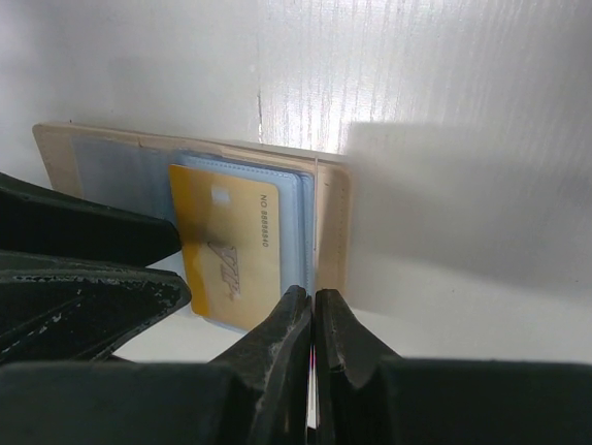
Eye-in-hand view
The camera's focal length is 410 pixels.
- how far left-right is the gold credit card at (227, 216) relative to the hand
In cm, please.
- Something like 3.9 centimetres to the left.
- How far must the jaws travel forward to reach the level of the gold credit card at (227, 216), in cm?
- 4.5 centimetres.
